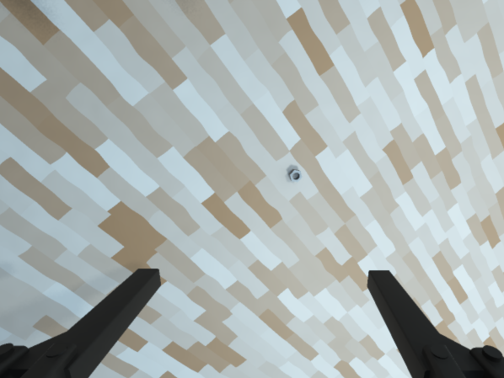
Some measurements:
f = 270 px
To center the surface at 61,140 on the gripper's axis, what sideways and vertical motion is required, in mm? Roughly is fine. Use signs: + is left and up. -> +193, +56
Is the nut at 297,178 less than 500 mm away from the gripper tips or not? Answer yes or no. -> Yes.
Is the gripper more to the left than the surface at 390,31 is? Answer yes or no. -> Yes.
